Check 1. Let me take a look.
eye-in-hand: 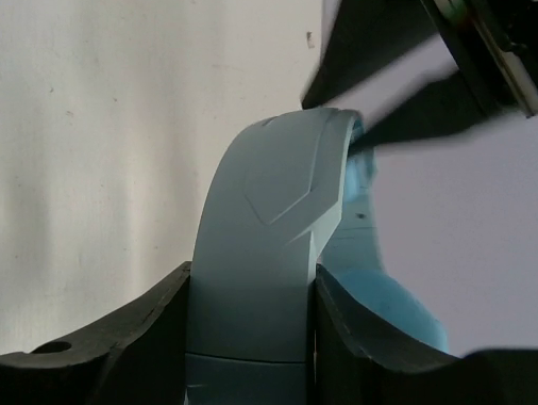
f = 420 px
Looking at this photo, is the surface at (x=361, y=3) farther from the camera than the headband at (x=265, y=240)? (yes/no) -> yes
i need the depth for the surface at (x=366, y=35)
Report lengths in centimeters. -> approx. 16.4 cm
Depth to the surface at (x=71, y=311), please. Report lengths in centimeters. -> approx. 30.2 cm
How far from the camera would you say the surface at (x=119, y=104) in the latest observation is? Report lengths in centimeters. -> approx. 33.7 cm
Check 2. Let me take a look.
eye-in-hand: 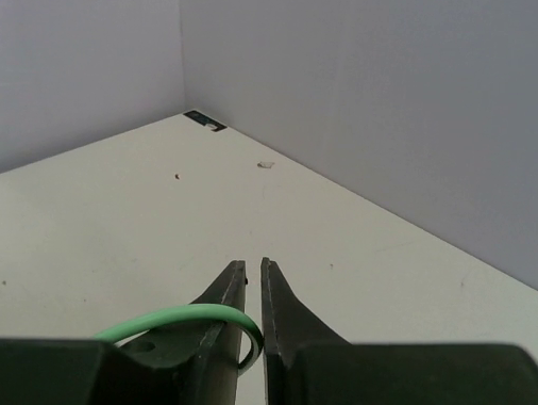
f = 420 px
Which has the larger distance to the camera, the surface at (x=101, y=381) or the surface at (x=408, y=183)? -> the surface at (x=408, y=183)
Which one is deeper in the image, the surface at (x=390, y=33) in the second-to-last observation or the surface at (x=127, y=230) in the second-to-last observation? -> the surface at (x=127, y=230) in the second-to-last observation
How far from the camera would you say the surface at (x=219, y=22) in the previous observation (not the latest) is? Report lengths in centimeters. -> approx. 45.8 cm
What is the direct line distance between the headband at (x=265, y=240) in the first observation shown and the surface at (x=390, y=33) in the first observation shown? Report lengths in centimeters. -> approx. 9.6 cm
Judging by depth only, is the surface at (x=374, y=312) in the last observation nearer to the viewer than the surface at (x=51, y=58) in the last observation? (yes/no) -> yes
